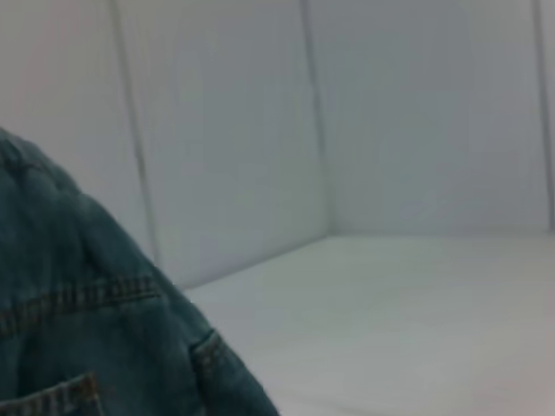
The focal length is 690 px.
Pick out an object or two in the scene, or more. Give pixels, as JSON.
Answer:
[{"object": "lifted denim", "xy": [38, 327]}]

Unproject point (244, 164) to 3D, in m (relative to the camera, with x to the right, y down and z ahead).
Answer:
(-0.048, -0.063, 1.002)

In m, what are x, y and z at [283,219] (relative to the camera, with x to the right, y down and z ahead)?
(0.009, 0.018, 1.065)

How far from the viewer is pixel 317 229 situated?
44.43 inches

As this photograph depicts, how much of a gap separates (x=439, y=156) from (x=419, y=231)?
0.128 meters

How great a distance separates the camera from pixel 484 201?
1028 mm

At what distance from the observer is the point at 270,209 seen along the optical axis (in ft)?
3.429

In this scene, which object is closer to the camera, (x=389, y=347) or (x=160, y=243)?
(x=389, y=347)

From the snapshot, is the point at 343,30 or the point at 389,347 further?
the point at 343,30

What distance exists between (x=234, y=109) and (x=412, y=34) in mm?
295

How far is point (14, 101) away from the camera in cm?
74.3

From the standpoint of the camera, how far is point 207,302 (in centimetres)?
86.9

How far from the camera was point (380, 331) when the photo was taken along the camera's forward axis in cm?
65.9

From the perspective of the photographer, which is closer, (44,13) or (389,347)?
(389,347)

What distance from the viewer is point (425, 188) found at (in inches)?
42.65

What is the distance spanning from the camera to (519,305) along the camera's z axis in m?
0.680

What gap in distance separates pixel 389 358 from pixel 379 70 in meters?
0.612

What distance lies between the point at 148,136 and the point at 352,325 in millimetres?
366
